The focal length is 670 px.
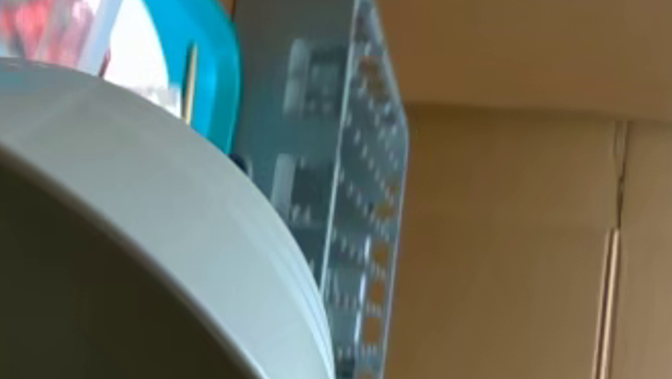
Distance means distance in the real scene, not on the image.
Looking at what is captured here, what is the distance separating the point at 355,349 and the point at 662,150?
69.0 centimetres

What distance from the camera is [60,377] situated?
13.5 centimetres

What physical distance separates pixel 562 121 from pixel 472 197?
218 mm

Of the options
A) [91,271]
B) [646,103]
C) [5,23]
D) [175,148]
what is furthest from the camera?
[646,103]

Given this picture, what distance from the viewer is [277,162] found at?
20.99 inches

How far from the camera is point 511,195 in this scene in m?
1.209

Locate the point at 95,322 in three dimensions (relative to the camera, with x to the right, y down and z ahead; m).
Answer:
(-0.048, 0.026, 0.130)

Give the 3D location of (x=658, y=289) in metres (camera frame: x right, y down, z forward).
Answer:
(0.563, 0.176, 1.148)

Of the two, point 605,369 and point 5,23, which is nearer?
point 5,23

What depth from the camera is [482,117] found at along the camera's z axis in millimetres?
1247

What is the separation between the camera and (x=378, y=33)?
689mm

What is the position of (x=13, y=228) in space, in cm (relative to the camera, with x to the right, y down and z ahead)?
(-6.0, 0.7, 12.3)

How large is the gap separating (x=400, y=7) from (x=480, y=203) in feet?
1.468

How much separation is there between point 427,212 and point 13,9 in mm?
994

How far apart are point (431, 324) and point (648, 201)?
445 mm

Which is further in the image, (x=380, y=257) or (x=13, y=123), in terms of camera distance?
(x=380, y=257)

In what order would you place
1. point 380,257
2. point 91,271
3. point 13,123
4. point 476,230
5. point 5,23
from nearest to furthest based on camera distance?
1. point 13,123
2. point 91,271
3. point 5,23
4. point 380,257
5. point 476,230

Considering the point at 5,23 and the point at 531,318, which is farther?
the point at 531,318

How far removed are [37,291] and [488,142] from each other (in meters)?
1.161

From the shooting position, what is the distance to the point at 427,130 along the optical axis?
125.3cm

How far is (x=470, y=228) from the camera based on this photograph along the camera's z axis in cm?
120.3

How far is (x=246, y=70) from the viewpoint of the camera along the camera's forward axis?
1.806ft

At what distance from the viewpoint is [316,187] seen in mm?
529
